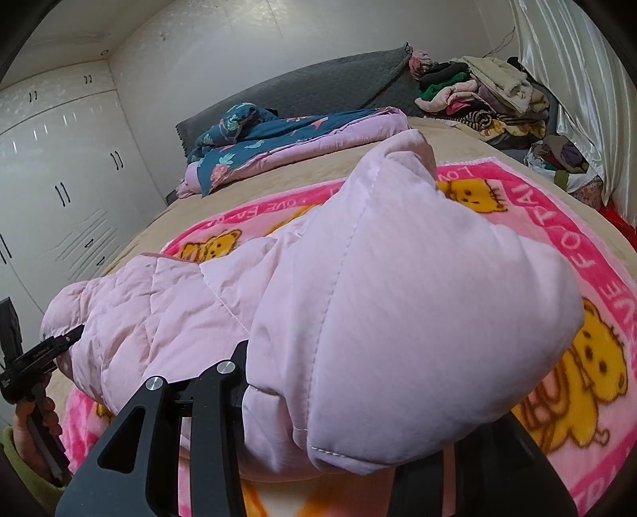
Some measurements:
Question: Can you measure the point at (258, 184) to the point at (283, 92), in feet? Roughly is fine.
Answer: 4 ft

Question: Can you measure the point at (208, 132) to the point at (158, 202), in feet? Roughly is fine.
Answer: 5 ft

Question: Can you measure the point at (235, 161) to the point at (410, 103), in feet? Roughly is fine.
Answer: 5 ft

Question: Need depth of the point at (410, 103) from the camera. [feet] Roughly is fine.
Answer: 5 ft

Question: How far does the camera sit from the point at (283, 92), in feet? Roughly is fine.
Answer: 5 ft

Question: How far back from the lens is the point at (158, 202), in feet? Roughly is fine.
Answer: 8 ft

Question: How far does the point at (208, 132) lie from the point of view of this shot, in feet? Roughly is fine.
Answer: 4 ft

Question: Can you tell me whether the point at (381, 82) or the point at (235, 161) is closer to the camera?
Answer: the point at (235, 161)

